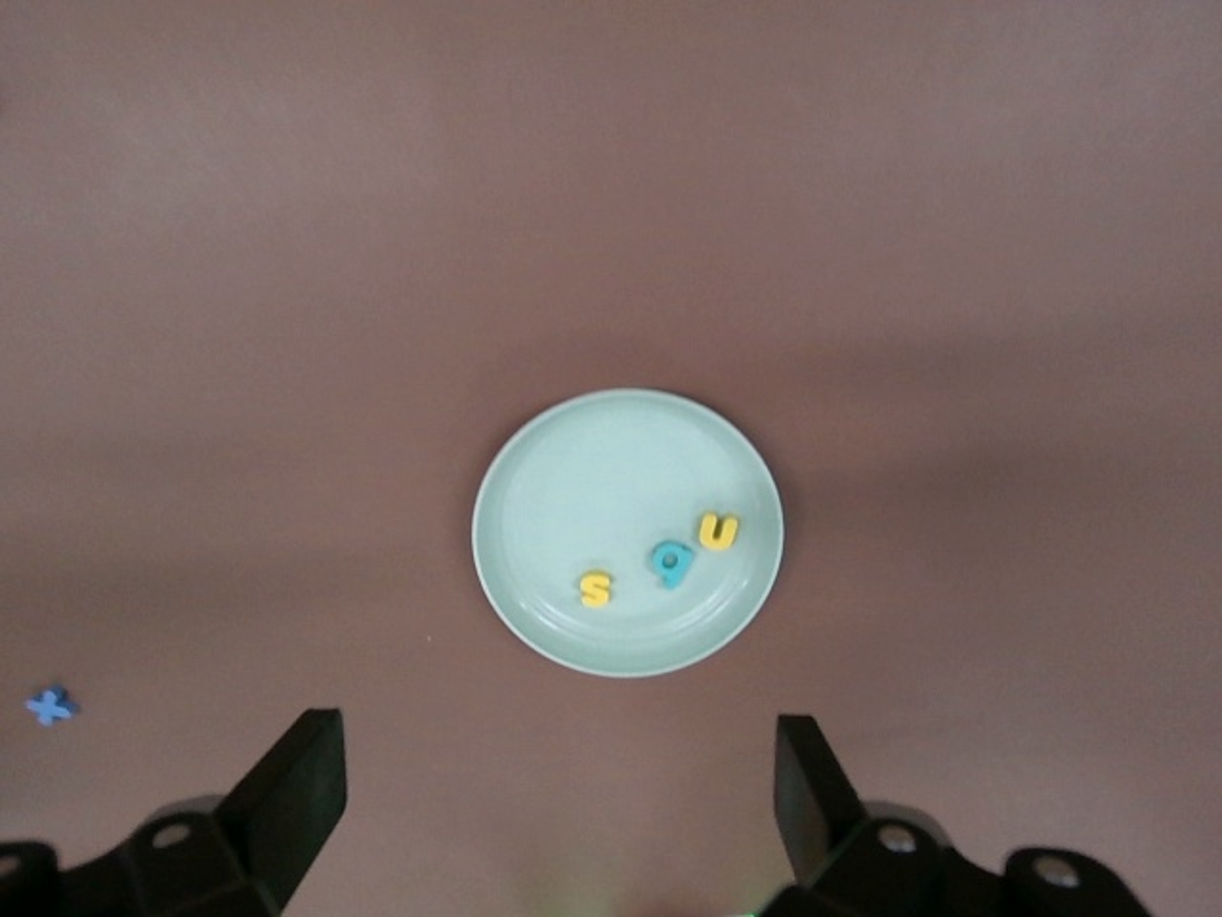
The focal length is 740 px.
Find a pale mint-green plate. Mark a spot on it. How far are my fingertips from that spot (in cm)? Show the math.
Where the fingertips would meet: at (567, 730), depth ≈ 16.4 cm
Pale mint-green plate: at (613, 476), depth ≈ 47.8 cm
Forward = object depth − fingertip depth = 47.8 − 16.4 = 31.4 cm
Right of the fingertips ≈ 1.0 cm
Down from the fingertips ≈ -5.0 cm
Total distance = √(forward² + right² + down²) = √(31.4² + 1.0² + (-5.0)²) = 31.8 cm
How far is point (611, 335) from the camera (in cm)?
45.3
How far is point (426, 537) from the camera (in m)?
0.493
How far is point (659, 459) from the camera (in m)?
0.475
